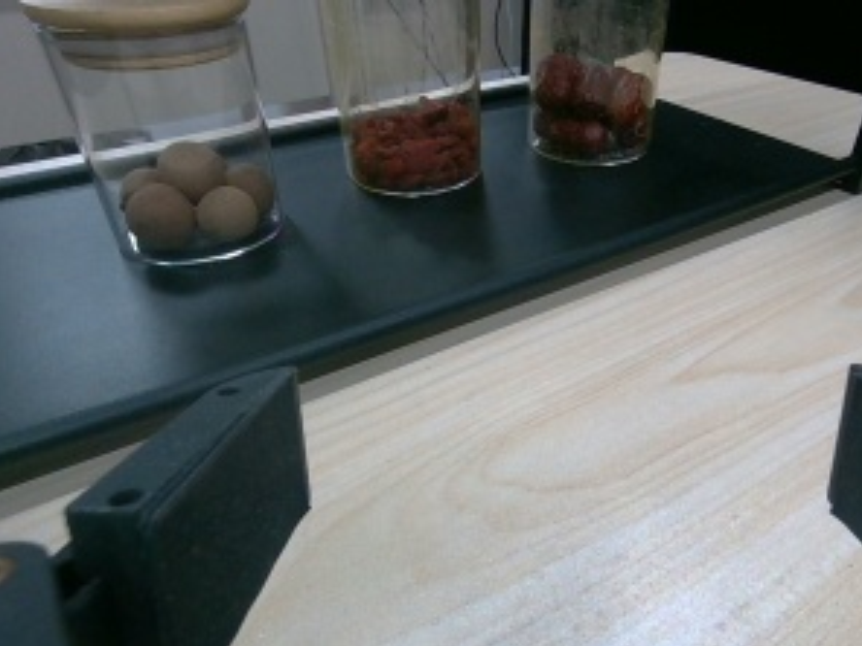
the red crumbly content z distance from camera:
27.4 cm
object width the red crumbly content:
3.6 cm
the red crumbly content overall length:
5.8 cm
